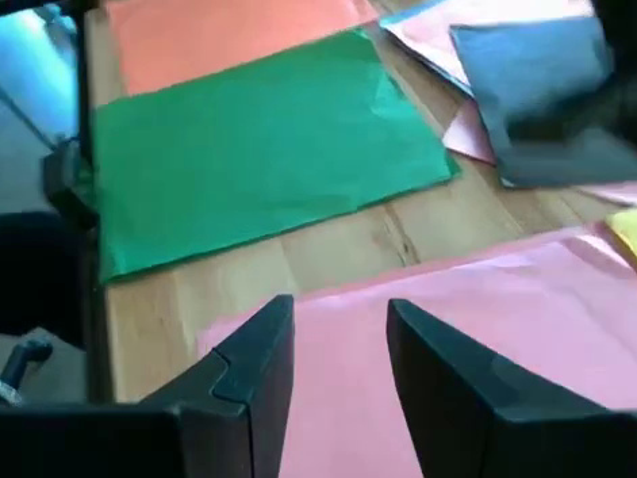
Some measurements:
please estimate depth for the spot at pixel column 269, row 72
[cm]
Depth: 47.3 cm.
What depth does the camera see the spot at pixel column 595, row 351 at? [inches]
Maybe 11.2 in.
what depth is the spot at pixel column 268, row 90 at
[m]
Around 0.457 m.
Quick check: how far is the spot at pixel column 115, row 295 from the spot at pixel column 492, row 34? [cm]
~45.4 cm
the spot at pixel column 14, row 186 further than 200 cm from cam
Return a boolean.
False
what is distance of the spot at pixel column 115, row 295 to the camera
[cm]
Its depth is about 33.6 cm.
